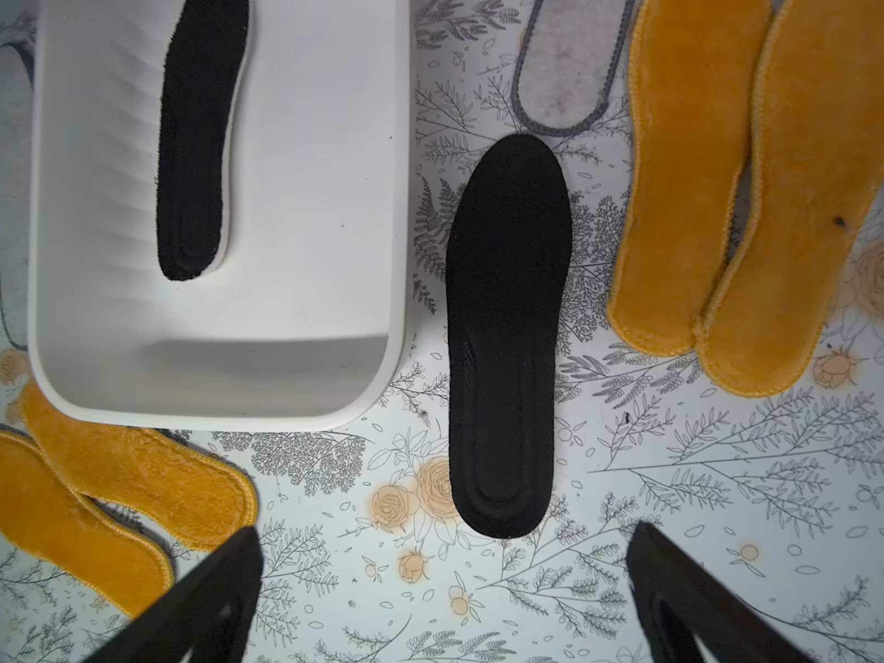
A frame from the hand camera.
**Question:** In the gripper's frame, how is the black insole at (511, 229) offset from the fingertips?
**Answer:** 4.4 cm to the right, 3.8 cm up, 17.8 cm forward

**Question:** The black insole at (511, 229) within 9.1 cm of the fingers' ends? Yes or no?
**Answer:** No

